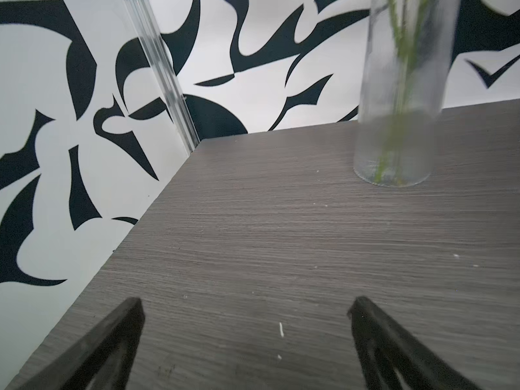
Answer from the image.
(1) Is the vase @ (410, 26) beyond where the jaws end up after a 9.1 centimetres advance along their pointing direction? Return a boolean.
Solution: true
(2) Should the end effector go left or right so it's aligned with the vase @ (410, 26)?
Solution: right
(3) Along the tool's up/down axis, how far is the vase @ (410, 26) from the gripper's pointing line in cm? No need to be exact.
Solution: up: 12 centimetres
